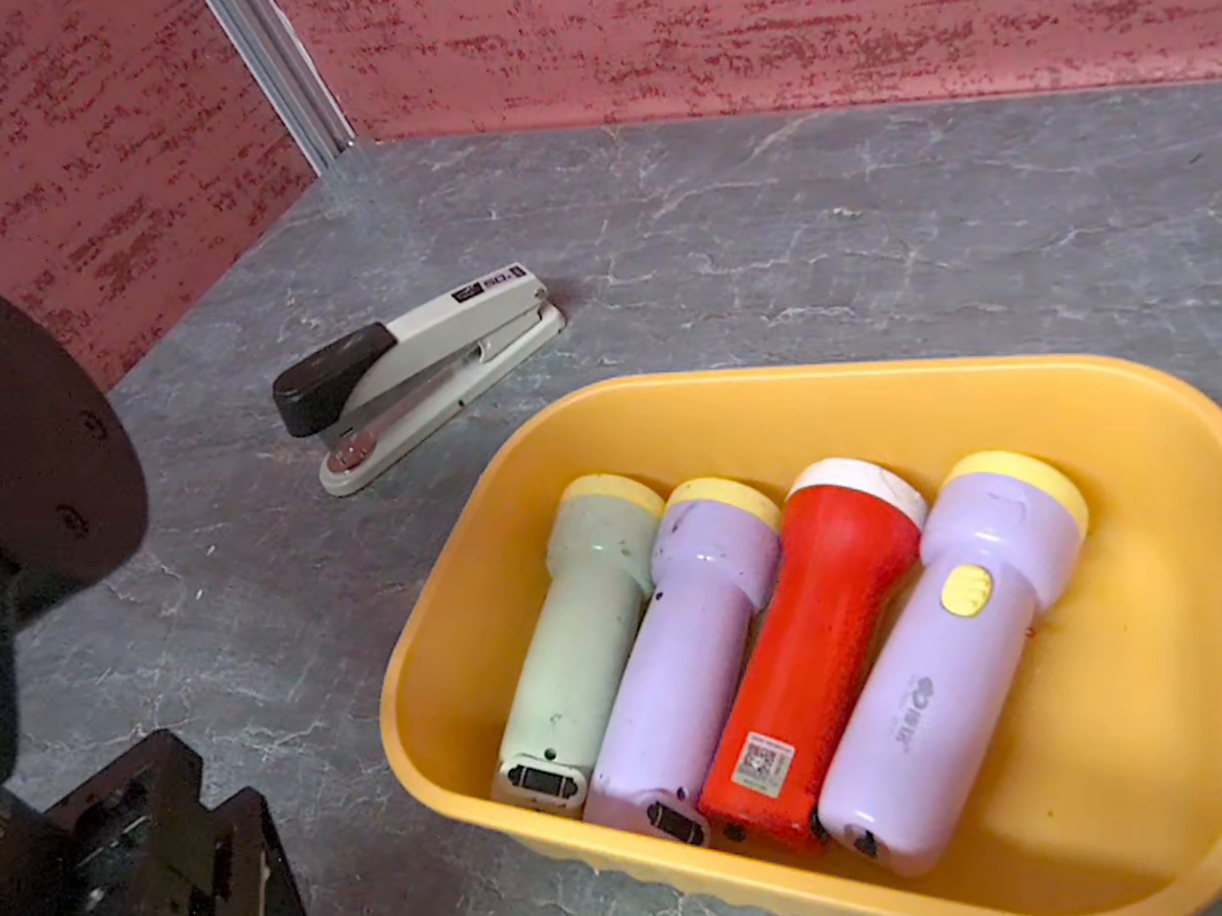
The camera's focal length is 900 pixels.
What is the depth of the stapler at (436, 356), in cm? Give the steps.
Actual span ~ 13.8 cm
Edge pixels: (316, 433), (544, 287)
Apparent span = sqrt((544 - 316)**2 + (433 - 287)**2) = 271 px
Distance = focal length * actual span / apparent span = 900 * 13.8 / 271 = 45.8 cm
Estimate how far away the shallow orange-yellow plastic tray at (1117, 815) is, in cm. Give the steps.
Actual span ~ 16.7 cm
Edge pixels: (789, 915), (915, 362)
Apparent span = sqrt((915 - 789)**2 + (915 - 362)**2) = 567 px
Distance = focal length * actual span / apparent span = 900 * 16.7 / 567 = 26.5 cm
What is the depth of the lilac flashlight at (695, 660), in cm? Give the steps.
Actual span ~ 3.5 cm
Edge pixels: (635, 644), (740, 672)
Apparent span = sqrt((740 - 635)**2 + (672 - 644)**2) = 109 px
Distance = focal length * actual span / apparent span = 900 * 3.5 / 109 = 28.9 cm
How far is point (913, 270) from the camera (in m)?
0.424
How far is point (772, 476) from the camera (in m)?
0.342
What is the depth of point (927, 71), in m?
0.524
